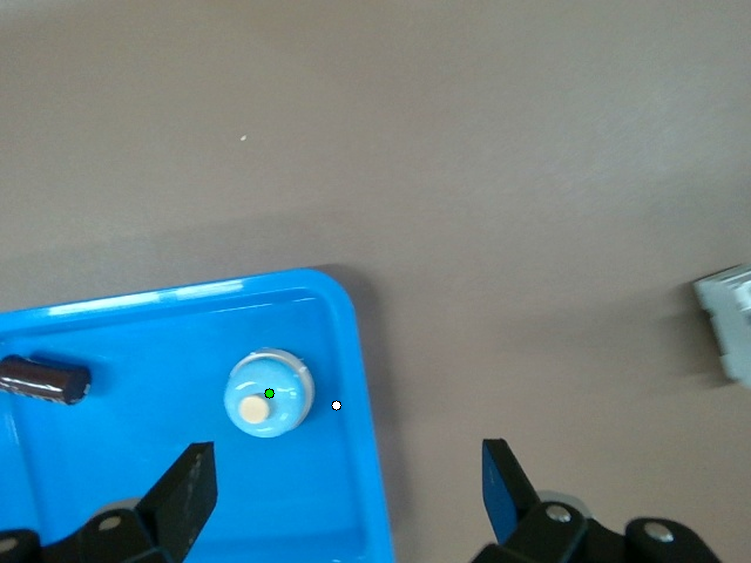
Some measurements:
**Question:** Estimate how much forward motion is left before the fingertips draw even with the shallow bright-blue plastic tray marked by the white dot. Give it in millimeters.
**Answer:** 181 mm

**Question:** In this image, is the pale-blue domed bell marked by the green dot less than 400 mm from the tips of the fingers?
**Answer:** yes

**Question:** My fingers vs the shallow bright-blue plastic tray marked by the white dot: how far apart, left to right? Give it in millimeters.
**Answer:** left 20 mm

